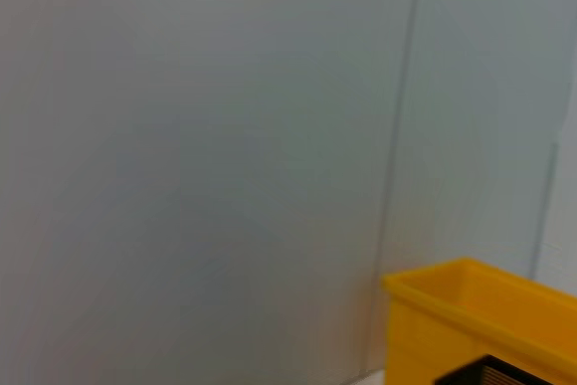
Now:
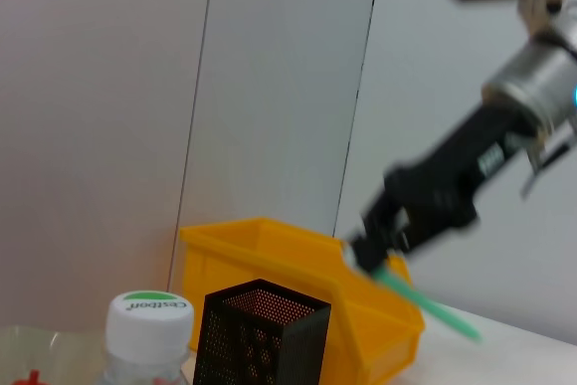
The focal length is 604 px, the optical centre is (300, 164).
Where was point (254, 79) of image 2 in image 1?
[458, 102]
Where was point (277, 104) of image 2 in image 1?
[481, 127]
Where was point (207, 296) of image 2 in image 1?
[434, 383]
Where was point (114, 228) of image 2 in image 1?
[318, 277]
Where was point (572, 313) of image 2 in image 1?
out of view
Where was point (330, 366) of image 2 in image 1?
out of view
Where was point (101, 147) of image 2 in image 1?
[307, 195]
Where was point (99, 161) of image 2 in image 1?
[305, 210]
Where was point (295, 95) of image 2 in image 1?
[501, 113]
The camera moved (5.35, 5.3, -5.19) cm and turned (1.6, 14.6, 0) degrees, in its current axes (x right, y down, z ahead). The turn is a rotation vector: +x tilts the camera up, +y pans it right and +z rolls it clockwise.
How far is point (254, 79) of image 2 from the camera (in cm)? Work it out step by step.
Same point in image 1: (458, 102)
Lens distortion: small
With the camera's turn undone = (458, 102) rotated by (-1.6, -14.6, 0) degrees = (300, 121)
Shift in x = 300 - 254 = 46 px
Pixels from centre = 300 - 300 = 0 px
Depth = (focal length * move right - pixels from centre * move ahead) / shift = (604 * 5.35 - 0 * (-5.19)) / 46 = (3231.4 - 0) / 46 = 3231.4 / 46 = 70.2 cm
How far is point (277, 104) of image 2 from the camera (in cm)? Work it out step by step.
Same point in image 1: (481, 127)
Lens distortion: small
With the camera's turn undone = (481, 127) rotated by (-1.6, -14.6, 0) degrees = (322, 145)
Shift in x = 322 - 277 = 45 px
Pixels from centre = 322 - 300 = 22 px
Depth = (focal length * move right - pixels from centre * move ahead) / shift = (604 * 5.35 - 22 * (-5.19)) / 45 = (3231.4 - (-114.18)) / 45 = 3345.58 / 45 = 74.3 cm
